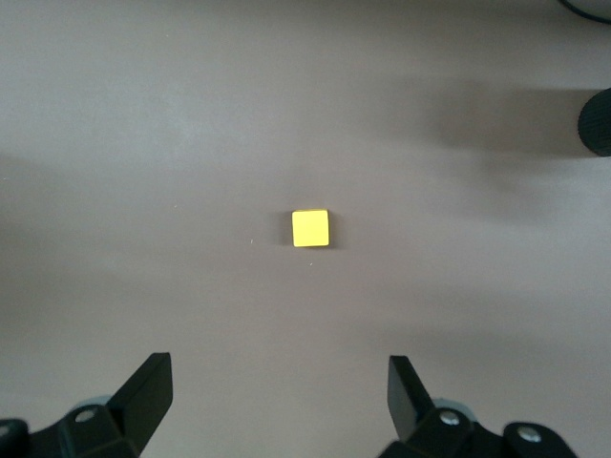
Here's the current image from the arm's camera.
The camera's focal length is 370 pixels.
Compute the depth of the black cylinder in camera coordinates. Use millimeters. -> Approx. 491 millimetres.
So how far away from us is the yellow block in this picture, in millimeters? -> Approx. 522 millimetres.
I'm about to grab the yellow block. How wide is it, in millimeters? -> Approx. 48 millimetres.
